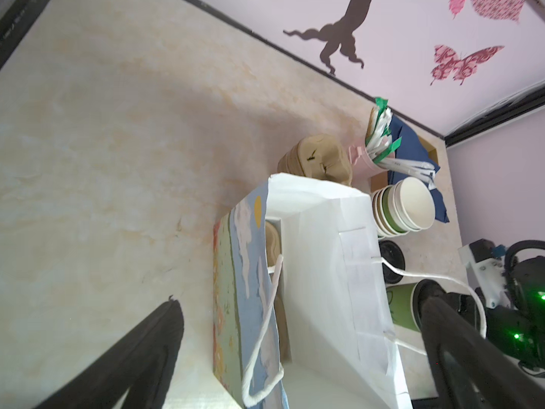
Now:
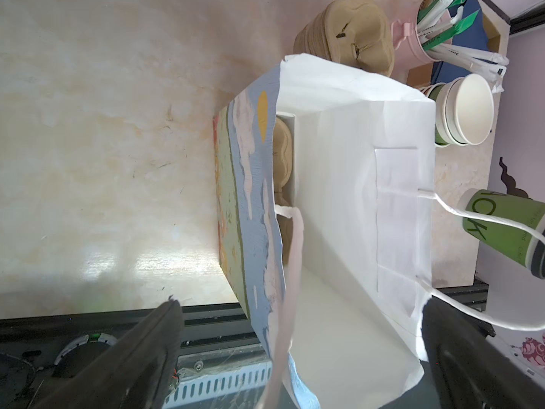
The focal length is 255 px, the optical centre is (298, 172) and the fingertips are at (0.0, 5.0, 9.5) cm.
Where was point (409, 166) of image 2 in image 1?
[363, 241]
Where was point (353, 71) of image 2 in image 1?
[314, 180]
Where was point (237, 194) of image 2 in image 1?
[236, 281]
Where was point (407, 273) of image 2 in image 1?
[377, 331]
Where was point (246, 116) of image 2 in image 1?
[245, 216]
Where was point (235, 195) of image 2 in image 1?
[234, 284]
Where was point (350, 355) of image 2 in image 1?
out of view
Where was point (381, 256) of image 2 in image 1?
[357, 323]
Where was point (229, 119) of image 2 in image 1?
[230, 221]
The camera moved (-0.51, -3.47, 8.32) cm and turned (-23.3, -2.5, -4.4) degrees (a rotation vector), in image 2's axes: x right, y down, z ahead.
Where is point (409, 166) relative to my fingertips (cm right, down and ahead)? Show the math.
Match in image 1: (363, 241)
Lens distortion: small
Without the rotation = (363, 241) rotated by (23.3, 2.5, 4.4) degrees = (372, 141)
Parallax in x = 372 - 409 = -37 px
Pixels from centre = 372 - 298 = 74 px
Depth = (focal length * move right - pixels from centre * move ahead) / parallax = (255 * (-0.51) - 74 * 8.32) / (-37) = (-130.05 - 615.68) / (-37) = -745.73 / (-37) = 20.2 cm
Right of the camera = (x - centre x) * depth / focal length = (409 - 298) * 20.2 / 255 = 8.8 cm
Down from the camera = (y - centre y) * depth / focal length = (166 - 172) * 20.2 / 255 = -0.5 cm
From the fingertips = (right, down, depth) - fingertips = (8.8, -0.5, 20.2) - (0.0, 5.0, 9.5) = (8.8, -5.5, 10.7) cm
Between the fingers? no
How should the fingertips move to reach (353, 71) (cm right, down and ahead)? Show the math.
Match in image 1: (314, 180)
Lens distortion: small
Without the rotation = (314, 180) rotated by (23.3, 2.5, 4.4) degrees = (330, 73)
Parallax in x = 330 - 353 = -23 px
Pixels from centre = 330 - 298 = 32 px
Depth = (focal length * move right - pixels from centre * move ahead) / parallax = (255 * (-0.51) - 32 * 8.32) / (-23) = (-130.05 - 266.24) / (-23) = -396.29 / (-23) = 17.2 cm
Right of the camera: about 3.7 cm
Down from the camera: about -6.4 cm
From the fingertips = (right, down, depth) - fingertips = (3.7, -6.4, 17.2) - (0.0, 5.0, 9.5) = (3.7, -11.4, 7.7) cm
Between the fingers? no
